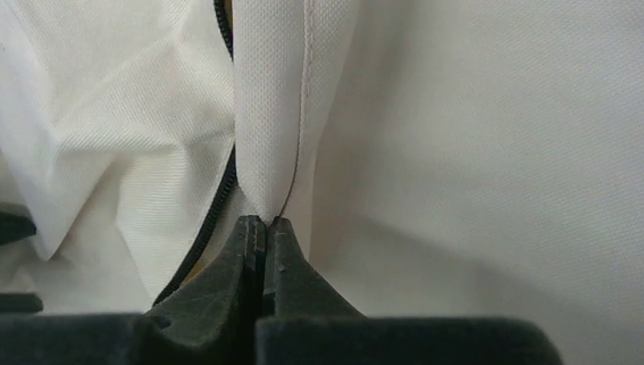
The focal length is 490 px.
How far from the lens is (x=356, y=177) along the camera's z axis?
0.590ft

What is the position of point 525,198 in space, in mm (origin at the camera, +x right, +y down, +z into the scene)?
(65, 5, 163)

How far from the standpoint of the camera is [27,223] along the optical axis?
26.3 cm

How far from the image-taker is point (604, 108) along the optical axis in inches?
5.93

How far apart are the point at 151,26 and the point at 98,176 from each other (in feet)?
0.256

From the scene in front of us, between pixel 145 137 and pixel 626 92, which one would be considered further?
pixel 145 137

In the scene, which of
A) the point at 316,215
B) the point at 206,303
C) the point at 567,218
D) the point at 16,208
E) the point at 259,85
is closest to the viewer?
the point at 206,303

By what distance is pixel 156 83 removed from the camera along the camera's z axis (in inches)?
7.86

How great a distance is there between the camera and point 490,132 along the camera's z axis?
0.162 meters

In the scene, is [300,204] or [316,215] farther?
[316,215]

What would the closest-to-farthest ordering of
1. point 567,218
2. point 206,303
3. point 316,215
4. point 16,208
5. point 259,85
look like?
point 206,303 < point 259,85 < point 567,218 < point 316,215 < point 16,208

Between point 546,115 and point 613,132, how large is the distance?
0.74 inches

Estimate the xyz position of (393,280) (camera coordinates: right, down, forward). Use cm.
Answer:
(2.6, 3.6, 18.6)

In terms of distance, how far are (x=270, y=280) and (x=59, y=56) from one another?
0.197 m

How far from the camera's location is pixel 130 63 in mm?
209

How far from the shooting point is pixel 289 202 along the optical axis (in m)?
0.159

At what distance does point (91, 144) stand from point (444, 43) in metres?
0.158

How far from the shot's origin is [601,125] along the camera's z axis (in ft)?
0.498

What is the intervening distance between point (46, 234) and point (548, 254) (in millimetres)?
249

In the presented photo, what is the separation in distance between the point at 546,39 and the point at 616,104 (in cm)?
2.7

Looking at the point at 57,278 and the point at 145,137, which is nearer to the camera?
the point at 145,137

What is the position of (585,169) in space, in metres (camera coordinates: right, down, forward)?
(0.080, -0.004, 0.155)

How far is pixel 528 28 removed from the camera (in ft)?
0.500
